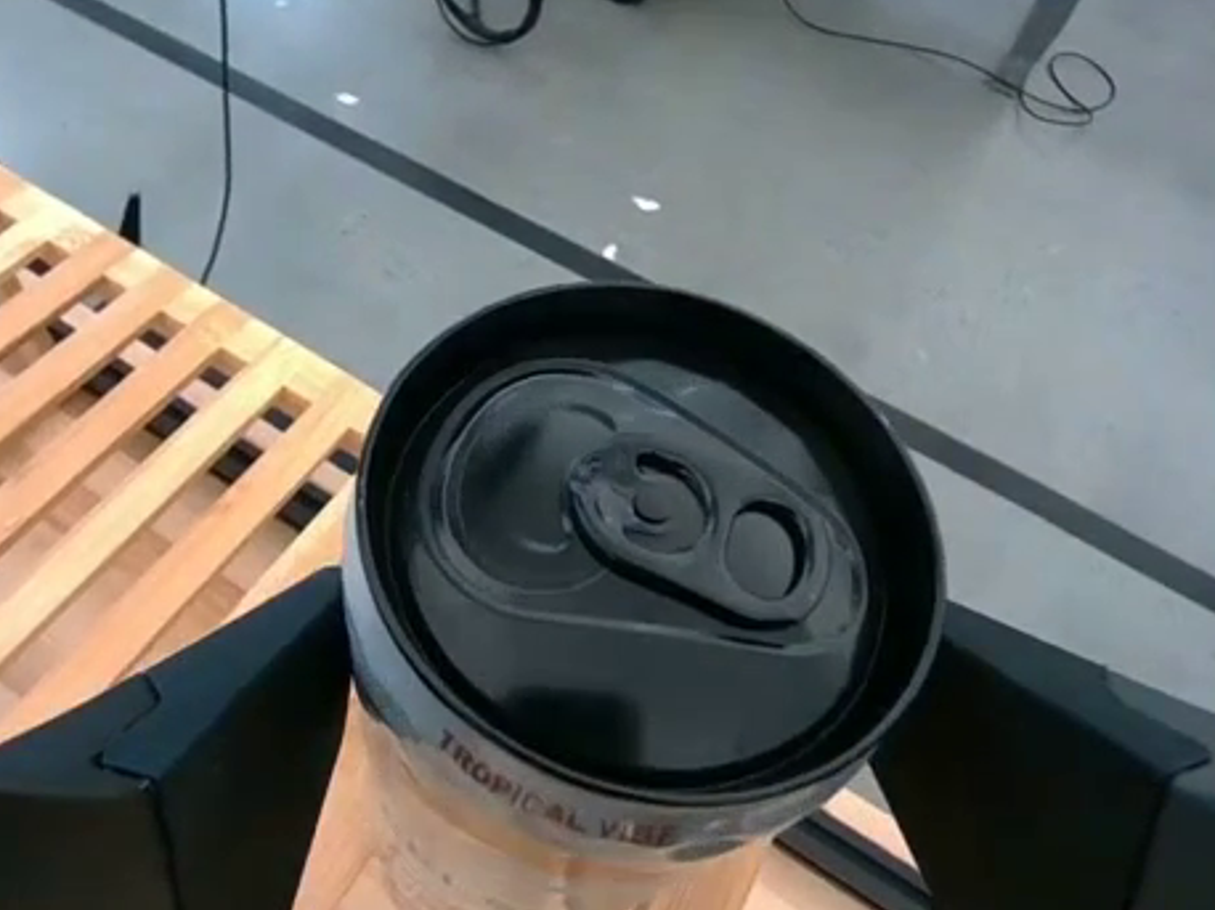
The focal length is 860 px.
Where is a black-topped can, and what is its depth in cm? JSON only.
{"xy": [643, 545], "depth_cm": 8.4}
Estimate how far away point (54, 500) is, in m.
0.250
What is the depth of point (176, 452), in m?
0.262
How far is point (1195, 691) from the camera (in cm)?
138.1
